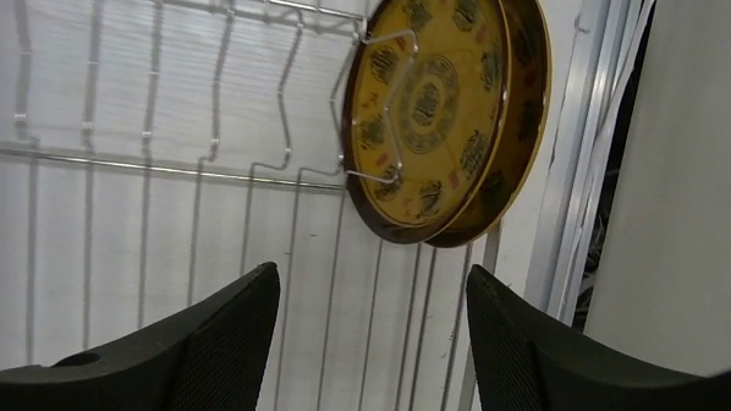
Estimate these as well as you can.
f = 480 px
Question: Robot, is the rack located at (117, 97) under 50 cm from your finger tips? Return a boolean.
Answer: true

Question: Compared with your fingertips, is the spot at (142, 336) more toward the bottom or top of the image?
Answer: bottom

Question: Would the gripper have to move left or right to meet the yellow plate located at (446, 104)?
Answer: right

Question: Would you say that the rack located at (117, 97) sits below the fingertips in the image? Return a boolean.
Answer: false

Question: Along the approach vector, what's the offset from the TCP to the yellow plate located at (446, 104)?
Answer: 4.9 in

